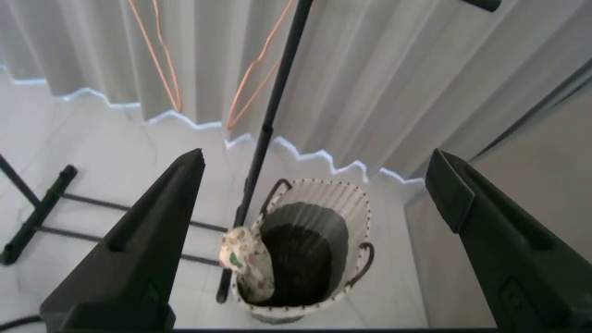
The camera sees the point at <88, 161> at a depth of 127.2 centimeters.
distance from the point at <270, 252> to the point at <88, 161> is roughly 87.0 centimeters
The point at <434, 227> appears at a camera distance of 137.1 centimeters.
